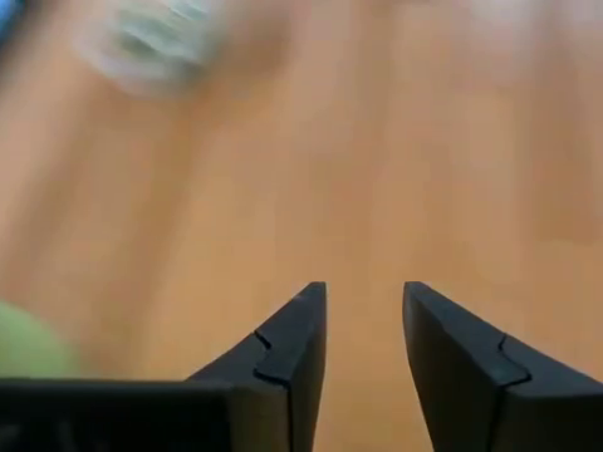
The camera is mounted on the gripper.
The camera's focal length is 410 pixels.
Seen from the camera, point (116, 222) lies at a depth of 31 centimetres.
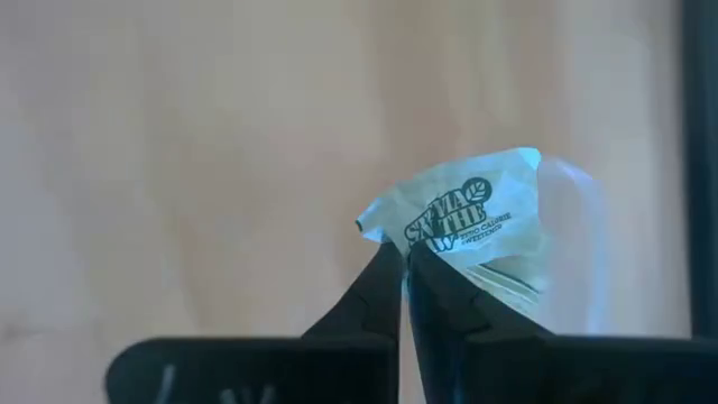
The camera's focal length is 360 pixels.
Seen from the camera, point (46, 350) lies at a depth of 20 centimetres.
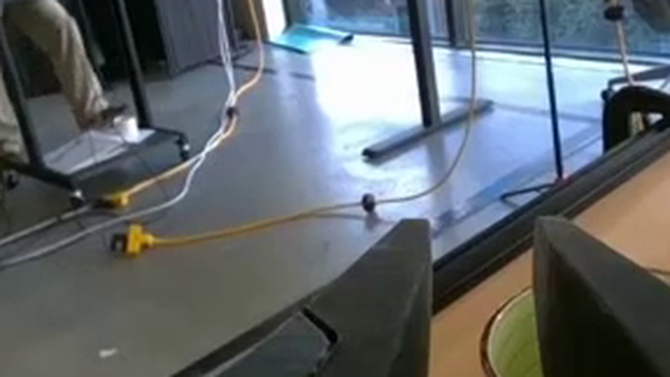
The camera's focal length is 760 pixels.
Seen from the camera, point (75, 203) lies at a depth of 320 centimetres.
